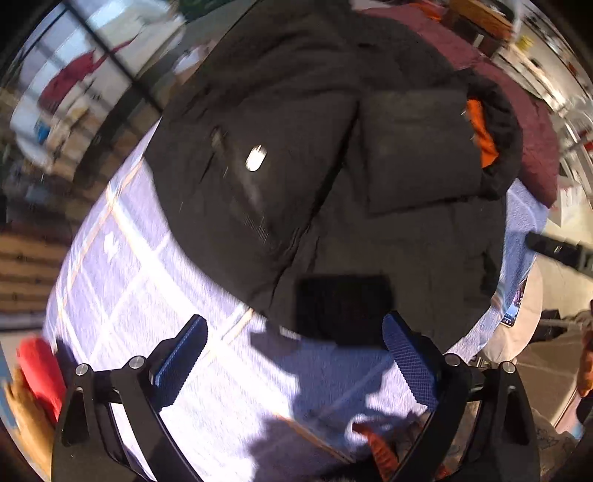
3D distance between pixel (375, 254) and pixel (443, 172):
11.9 centimetres
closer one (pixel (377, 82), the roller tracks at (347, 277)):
no roller tracks in this image
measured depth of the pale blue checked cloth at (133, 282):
30.2 centimetres
